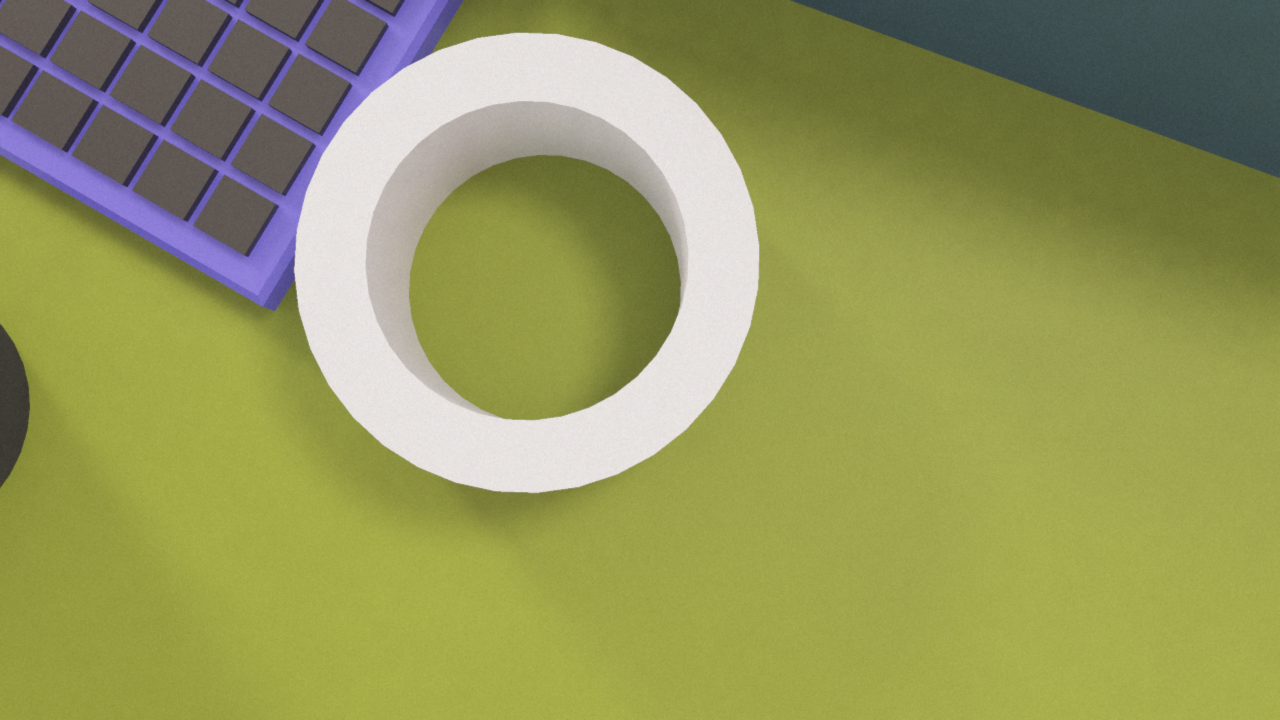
Query: How far off is pixel x=908, y=258 from whoever took this picture? Use mm.
Result: Maybe 303 mm.
Query: Tell me the distance between the camera and pixel x=195, y=191. Use mm.
Result: Looks like 287 mm.
Query: Along the viewing direction, how far away is pixel x=707, y=252? Use mm.
Result: Close to 255 mm.
Query: What's the 3D distance pixel x=195, y=191 to pixel x=130, y=81? Use mm.
Result: Just about 35 mm.
Query: Give the depth of pixel x=130, y=81 relative to the camera. Use mm.
Result: I'd estimate 290 mm.
Query: Can you measure pixel x=670, y=446 to pixel x=98, y=61? Use mm.
Result: Looks like 185 mm.
Query: Distance, pixel x=679, y=265 to pixel x=908, y=258? Use mm.
Result: The distance is about 64 mm.
Query: how about pixel x=98, y=61, is it farther than 200 mm from the camera
Return a boolean.
Result: true
